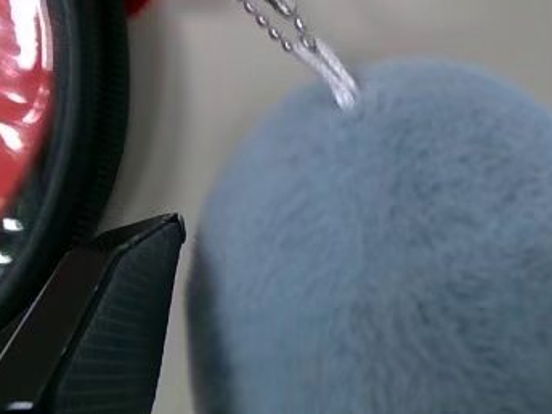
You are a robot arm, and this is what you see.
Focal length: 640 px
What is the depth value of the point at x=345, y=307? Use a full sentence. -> The point at x=345, y=307 appears at a camera distance of 81 mm.
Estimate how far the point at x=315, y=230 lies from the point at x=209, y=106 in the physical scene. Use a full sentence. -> Taking depth into account, the point at x=209, y=106 and the point at x=315, y=230 are 67 mm apart.
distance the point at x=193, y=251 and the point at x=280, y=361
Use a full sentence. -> distance from the point at x=193, y=251 to the point at x=280, y=361 is roughly 25 mm
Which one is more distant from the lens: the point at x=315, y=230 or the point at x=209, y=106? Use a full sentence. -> Depth comparison of the point at x=315, y=230 and the point at x=209, y=106: the farther is the point at x=209, y=106.
